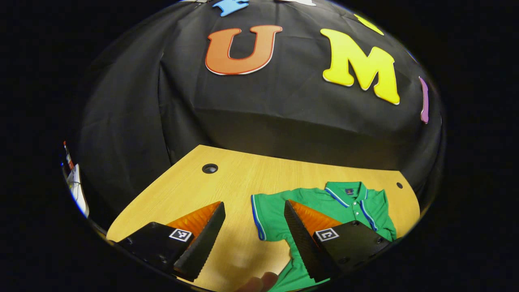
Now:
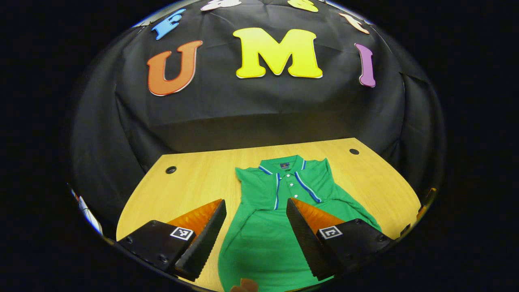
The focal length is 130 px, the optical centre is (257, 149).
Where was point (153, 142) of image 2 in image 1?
[192, 127]
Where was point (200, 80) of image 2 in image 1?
[276, 69]
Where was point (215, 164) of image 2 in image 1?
[270, 174]
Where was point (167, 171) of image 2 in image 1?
[204, 168]
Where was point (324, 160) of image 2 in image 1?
[382, 191]
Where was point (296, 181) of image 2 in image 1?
[360, 210]
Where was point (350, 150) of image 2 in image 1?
[397, 183]
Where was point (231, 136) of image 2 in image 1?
[296, 144]
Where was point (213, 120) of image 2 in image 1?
[282, 120]
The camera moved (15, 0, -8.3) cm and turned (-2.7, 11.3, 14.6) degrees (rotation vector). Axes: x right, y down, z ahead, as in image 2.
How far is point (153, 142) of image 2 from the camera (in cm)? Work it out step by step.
Same point in image 1: (192, 127)
Lens distortion: too large to triangulate
Depth by eye: about 53.0 cm
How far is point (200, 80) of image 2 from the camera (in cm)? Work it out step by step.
Same point in image 1: (276, 69)
Lens distortion: too large to triangulate
Depth by eye: about 40.7 cm
